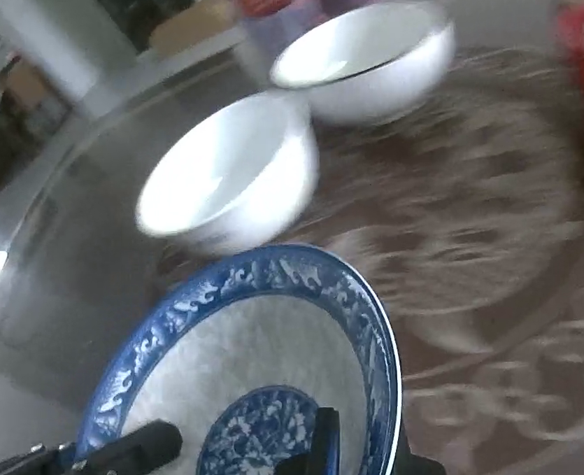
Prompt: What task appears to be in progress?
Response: A gripper appears to be picking up or moving a piece of patterned tableware.

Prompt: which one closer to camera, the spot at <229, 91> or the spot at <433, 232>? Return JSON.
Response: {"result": "spot at <433, 232>"}

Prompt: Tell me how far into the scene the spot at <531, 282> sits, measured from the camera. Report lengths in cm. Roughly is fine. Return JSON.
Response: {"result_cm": 17}

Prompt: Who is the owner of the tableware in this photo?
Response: The photo does not show who owns the tableware.

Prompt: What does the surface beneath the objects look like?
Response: The surface is brown with a lighter, swirling decorative pattern.

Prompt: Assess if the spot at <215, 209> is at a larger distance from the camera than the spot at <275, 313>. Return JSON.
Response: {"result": true}

